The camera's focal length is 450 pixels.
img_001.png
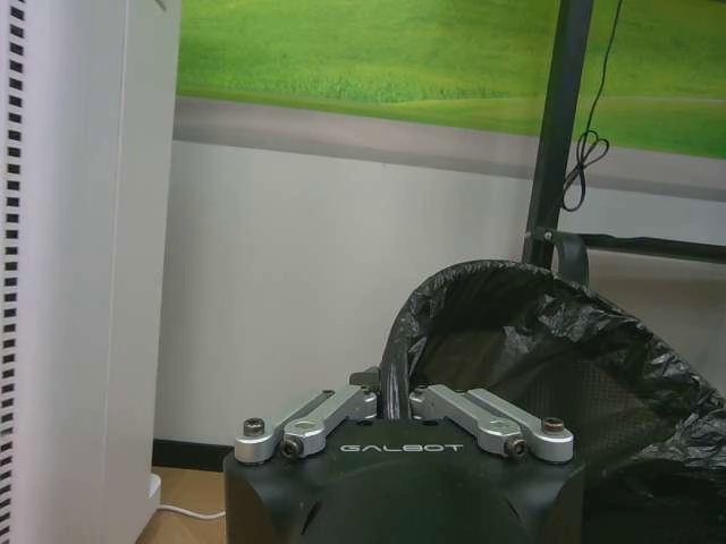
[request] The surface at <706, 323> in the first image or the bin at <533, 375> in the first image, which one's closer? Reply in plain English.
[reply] The bin at <533, 375> in the first image is closest.
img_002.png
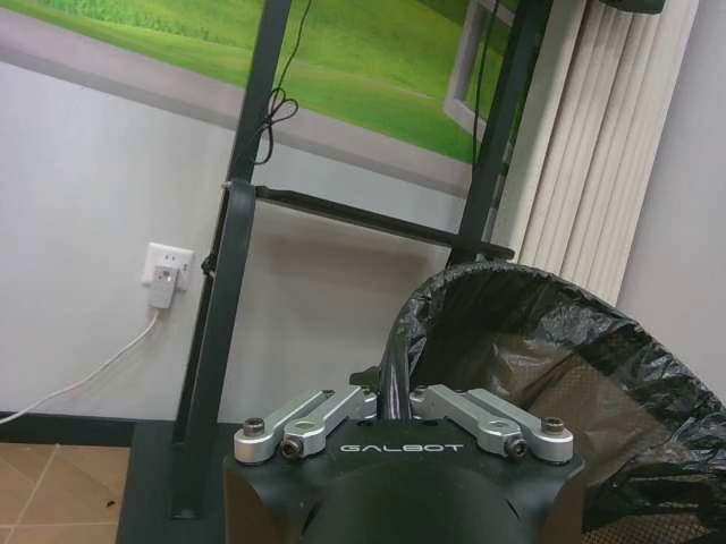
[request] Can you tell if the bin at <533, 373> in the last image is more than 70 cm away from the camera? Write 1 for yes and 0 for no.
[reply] 0
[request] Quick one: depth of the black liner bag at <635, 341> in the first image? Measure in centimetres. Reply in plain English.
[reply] 27.9 cm from the camera.
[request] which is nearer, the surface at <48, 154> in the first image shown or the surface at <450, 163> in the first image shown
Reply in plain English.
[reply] The surface at <48, 154> in the first image shown is in front.
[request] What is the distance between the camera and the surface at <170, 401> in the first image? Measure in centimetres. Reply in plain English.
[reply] Close to 94.9 cm.
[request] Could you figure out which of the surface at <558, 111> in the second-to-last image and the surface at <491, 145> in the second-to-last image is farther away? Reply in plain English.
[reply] The surface at <491, 145> in the second-to-last image, it's more distant.
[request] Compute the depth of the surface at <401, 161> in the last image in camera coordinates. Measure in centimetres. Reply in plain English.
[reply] I'd estimate 104.5 cm.
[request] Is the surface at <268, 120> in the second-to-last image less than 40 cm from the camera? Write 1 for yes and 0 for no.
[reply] 0
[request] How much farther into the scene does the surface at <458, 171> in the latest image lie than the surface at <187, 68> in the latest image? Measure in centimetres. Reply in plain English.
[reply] It's 24.5 cm deeper.
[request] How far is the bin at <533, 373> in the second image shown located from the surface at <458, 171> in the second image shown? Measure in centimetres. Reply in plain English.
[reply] Approximately 88.3 cm.
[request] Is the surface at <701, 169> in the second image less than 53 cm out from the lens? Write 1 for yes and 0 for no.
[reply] 0
